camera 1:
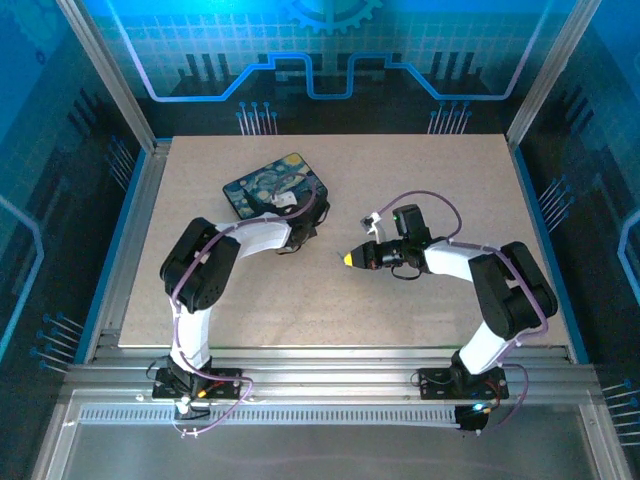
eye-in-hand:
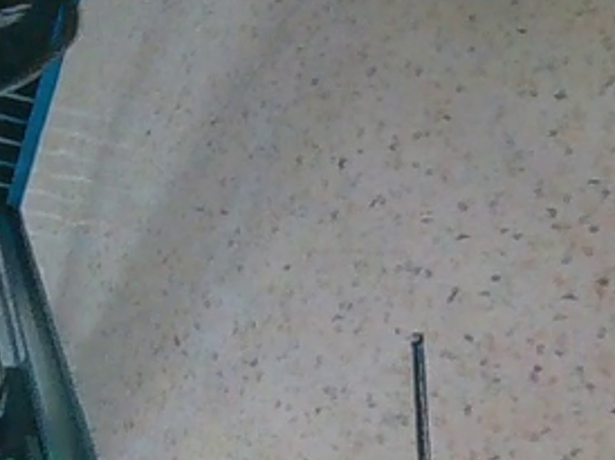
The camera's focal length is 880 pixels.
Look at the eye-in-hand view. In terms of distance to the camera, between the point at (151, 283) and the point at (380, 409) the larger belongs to the point at (151, 283).
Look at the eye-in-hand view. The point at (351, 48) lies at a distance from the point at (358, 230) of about 62 millimetres.
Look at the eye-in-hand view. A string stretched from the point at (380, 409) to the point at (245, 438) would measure 78 millimetres.
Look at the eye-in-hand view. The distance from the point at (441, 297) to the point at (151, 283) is 206 millimetres.
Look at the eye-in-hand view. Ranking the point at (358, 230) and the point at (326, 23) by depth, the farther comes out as the point at (326, 23).
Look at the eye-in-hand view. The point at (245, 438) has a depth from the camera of 294 millimetres.
